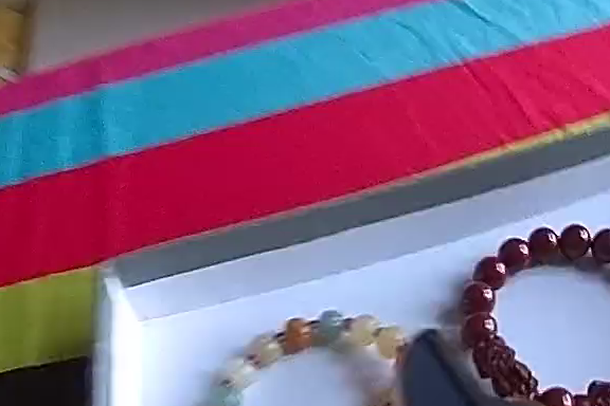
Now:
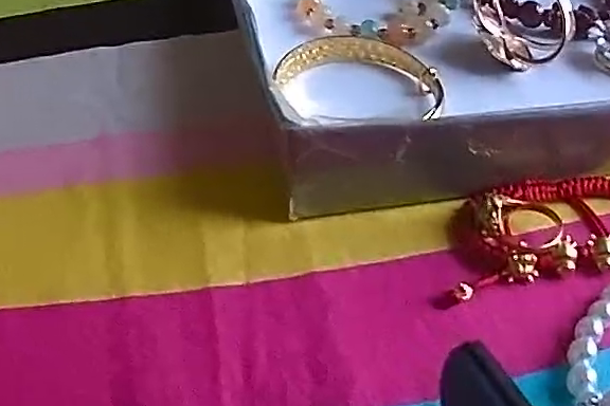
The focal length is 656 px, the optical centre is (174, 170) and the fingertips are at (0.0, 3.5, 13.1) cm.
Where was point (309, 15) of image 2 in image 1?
out of view
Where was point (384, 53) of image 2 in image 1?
out of view
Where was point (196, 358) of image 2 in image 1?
out of view
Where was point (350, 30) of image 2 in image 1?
out of view
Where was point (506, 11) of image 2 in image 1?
[517, 395]
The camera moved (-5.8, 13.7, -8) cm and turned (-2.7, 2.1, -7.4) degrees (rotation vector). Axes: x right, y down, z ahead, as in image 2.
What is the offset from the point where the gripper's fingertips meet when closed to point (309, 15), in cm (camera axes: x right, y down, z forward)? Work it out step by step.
Match in image 1: out of view, so can't triangulate
Estimated depth ~ 25.5 cm
Right of the camera ~ 5.5 cm
Down from the camera ~ -6.3 cm
Offset = (right, down, depth) - fingertips = (5.5, -6.3, 25.5) - (0.0, 3.5, 13.1) = (5.5, -9.8, 12.4) cm
Between the fingers? no
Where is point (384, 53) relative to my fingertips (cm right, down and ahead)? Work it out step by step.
Match in image 1: out of view, so can't triangulate
Estimated depth ~ 22.9 cm
Right of the camera ~ 7.7 cm
Down from the camera ~ -4.3 cm
Offset = (right, down, depth) - fingertips = (7.7, -4.3, 22.9) - (0.0, 3.5, 13.1) = (7.7, -7.8, 9.8) cm
Between the fingers? no
